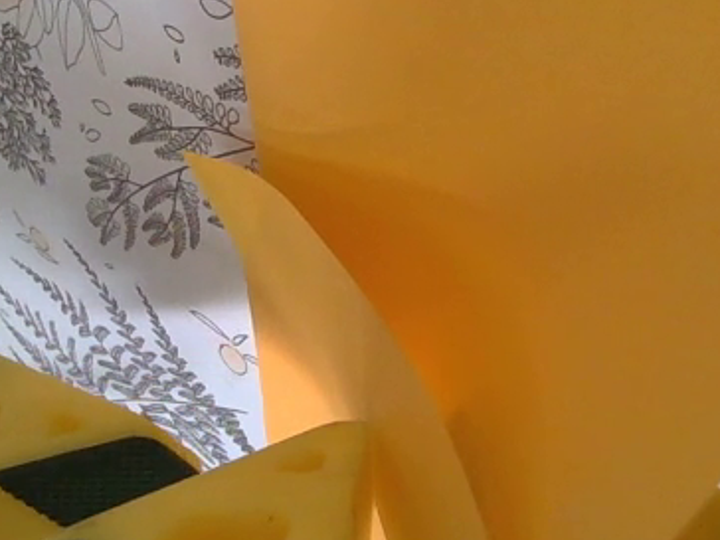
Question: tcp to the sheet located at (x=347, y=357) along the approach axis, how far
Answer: 1.4 centimeters.

